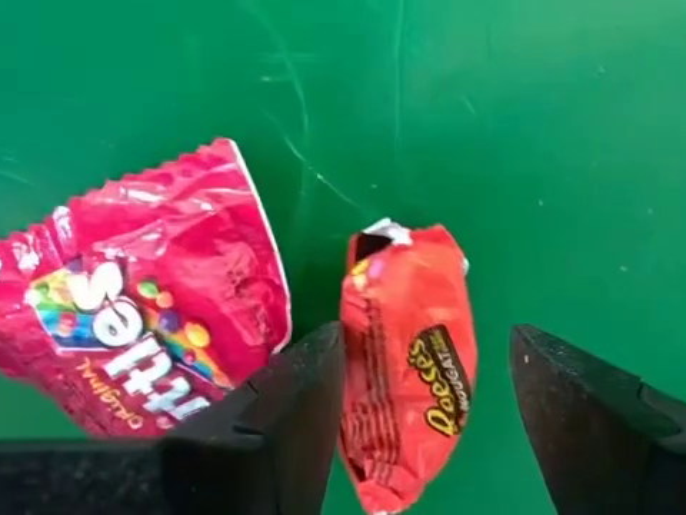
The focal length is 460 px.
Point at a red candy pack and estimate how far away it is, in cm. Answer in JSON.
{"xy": [120, 305], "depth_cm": 9.6}
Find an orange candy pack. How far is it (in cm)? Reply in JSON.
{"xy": [406, 312], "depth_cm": 9.7}
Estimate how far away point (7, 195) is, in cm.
9.9
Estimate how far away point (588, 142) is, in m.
0.120
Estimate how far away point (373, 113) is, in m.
0.107
